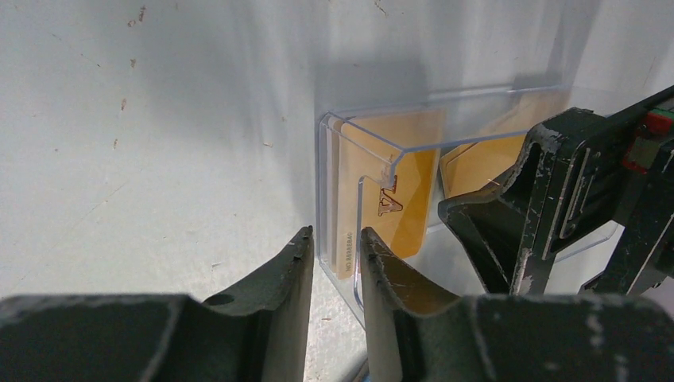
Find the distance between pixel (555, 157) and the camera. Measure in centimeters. 10.6
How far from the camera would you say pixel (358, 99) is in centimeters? 16.7
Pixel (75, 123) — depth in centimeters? 11.7
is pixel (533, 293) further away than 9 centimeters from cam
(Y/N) Y
